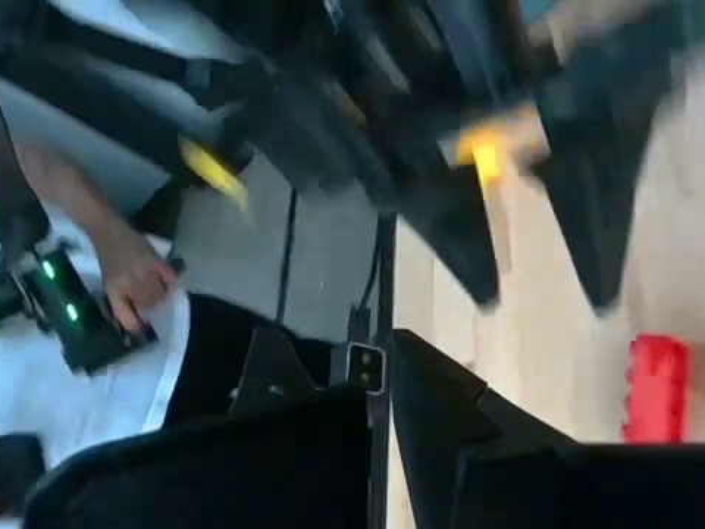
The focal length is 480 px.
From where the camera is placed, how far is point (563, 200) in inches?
6.39

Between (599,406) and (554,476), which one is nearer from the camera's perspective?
(554,476)

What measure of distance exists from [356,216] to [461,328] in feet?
5.33

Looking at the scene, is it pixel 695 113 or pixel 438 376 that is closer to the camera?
pixel 438 376

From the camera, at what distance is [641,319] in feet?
1.01

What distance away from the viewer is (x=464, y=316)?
0.41 meters

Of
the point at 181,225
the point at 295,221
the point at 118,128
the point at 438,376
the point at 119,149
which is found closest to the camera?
the point at 438,376

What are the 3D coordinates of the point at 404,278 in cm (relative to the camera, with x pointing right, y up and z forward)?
(5.2, -1.4, 48.2)

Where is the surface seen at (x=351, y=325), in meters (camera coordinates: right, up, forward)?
(-0.001, -0.058, 0.453)

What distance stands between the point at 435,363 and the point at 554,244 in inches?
12.40

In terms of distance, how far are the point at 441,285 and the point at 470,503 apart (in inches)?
15.22

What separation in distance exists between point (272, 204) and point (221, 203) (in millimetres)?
752

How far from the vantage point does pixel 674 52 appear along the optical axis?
113mm

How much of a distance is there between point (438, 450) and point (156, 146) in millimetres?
3634

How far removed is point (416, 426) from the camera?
87mm

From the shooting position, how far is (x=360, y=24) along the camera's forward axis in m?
0.14

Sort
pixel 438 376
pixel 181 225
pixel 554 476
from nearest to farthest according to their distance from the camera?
1. pixel 554 476
2. pixel 438 376
3. pixel 181 225

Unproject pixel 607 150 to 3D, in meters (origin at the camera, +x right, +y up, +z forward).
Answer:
(0.083, 0.037, 0.156)

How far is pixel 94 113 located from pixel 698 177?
3432 millimetres

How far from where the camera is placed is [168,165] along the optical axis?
3.52 metres

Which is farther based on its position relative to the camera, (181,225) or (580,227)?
(181,225)

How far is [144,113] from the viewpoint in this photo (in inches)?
119.38

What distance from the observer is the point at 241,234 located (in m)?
2.85
